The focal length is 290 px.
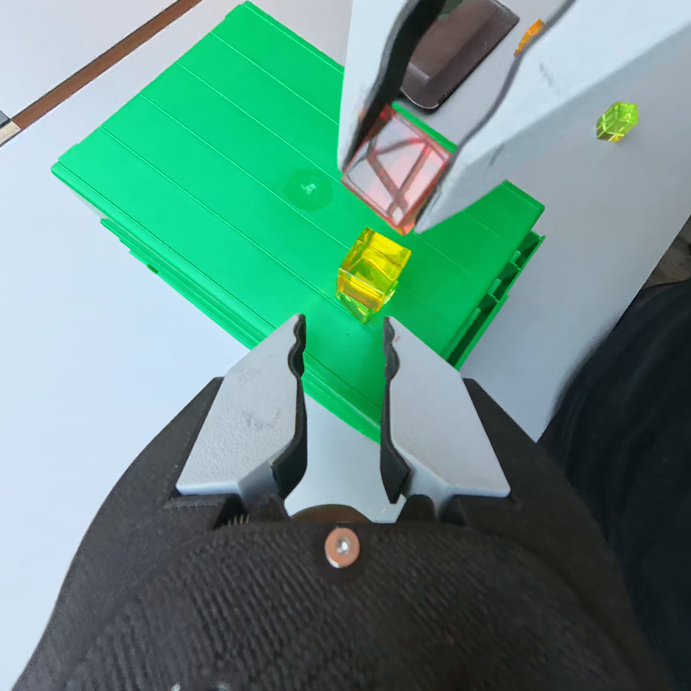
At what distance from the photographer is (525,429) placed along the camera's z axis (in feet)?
0.892

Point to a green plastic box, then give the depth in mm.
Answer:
[209,186], 184 mm

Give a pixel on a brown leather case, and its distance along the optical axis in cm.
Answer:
(448,56), 33.2 cm

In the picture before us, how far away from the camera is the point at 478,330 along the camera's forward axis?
20.8cm

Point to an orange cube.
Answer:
[529, 33]

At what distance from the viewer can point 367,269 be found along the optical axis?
138 millimetres

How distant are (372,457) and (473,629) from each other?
22.6cm

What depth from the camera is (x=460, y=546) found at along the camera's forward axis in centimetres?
5.0

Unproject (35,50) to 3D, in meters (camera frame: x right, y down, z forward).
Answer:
(-0.330, -0.314, 0.309)

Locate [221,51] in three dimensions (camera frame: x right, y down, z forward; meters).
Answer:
(-0.087, -0.205, 0.202)

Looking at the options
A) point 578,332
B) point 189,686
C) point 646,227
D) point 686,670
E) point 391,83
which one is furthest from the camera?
point 646,227

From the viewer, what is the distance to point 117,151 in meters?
0.184

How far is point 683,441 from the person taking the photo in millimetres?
181

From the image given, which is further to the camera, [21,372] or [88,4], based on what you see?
[88,4]

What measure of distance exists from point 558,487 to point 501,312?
0.261m

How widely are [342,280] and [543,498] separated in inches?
4.53

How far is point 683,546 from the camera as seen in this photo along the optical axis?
0.163m

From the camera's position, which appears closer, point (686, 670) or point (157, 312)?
point (686, 670)

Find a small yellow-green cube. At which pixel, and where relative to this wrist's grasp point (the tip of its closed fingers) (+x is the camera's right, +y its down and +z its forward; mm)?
(617, 121), offset (294, -227, 162)

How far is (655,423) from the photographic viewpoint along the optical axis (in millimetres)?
199

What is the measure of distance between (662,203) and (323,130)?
39.1 centimetres

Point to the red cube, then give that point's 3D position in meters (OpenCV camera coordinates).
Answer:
(396,172), at (0.015, -0.052, 0.087)
